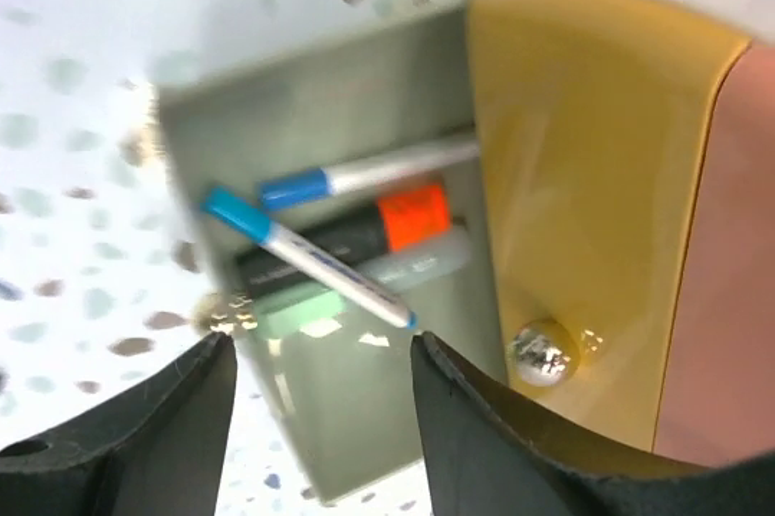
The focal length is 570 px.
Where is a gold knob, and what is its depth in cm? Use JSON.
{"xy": [545, 349], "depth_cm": 18.7}
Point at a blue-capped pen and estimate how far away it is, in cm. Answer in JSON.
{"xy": [308, 256], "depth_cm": 25.1}
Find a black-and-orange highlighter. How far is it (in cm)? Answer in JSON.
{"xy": [390, 222], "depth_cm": 26.8}
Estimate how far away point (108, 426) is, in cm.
8.3
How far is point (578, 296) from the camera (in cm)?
17.1
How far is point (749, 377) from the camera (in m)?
0.121
